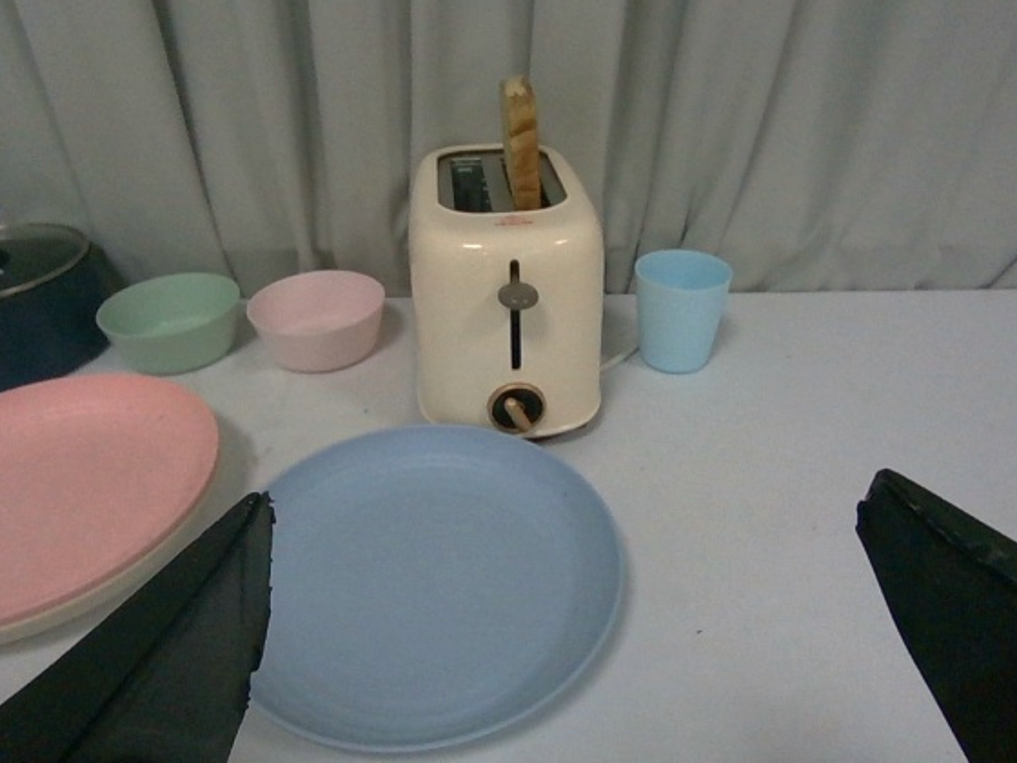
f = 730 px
- Find the true width of the cream toaster.
(a) 0.123 m
(b) 0.294 m
(c) 0.190 m
(d) 0.080 m
- a
- Width of the light blue cup please.
(a) 0.066 m
(b) 0.032 m
- a
- What would a ruler say the cream toaster is, lengthwise?
(a) 0.109 m
(b) 0.196 m
- b
- How long is the light blue cup please?
(a) 0.070 m
(b) 0.104 m
- b
- In this image, which is closer: the light blue cup or the pink plate at 39,498?
(a) the light blue cup
(b) the pink plate
- b
